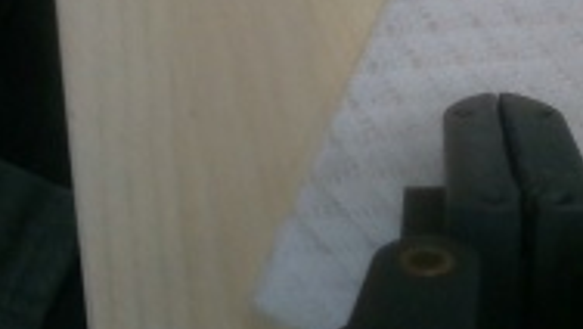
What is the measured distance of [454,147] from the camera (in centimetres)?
8.3

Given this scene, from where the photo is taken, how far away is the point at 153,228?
4.75 inches

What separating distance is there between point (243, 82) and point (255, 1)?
0.58 inches

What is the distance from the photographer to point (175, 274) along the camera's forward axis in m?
0.12

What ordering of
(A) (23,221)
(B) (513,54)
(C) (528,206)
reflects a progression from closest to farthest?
1. (C) (528,206)
2. (B) (513,54)
3. (A) (23,221)

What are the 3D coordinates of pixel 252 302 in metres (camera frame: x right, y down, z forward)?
(-0.006, 0.022, 0.117)

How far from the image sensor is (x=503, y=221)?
7.1 cm

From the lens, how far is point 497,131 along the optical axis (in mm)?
85

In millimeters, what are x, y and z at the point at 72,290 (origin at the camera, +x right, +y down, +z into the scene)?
(-45, 26, 161)

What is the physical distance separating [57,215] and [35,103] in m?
0.03

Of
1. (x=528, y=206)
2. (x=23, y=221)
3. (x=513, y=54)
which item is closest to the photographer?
(x=528, y=206)

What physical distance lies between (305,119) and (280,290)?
0.03m

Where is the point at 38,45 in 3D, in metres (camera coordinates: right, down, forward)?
(-0.059, -0.029, 0.176)

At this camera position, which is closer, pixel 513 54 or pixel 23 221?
pixel 513 54

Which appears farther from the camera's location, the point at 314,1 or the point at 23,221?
the point at 23,221

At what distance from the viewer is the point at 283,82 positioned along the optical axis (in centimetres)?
11.9

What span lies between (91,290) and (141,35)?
0.04 m

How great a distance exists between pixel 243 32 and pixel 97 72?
0.03 meters

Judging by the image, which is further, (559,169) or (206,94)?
(206,94)

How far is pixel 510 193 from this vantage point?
74 mm

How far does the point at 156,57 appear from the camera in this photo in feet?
0.41

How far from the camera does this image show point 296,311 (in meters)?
0.12

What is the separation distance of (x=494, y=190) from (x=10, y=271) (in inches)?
4.76
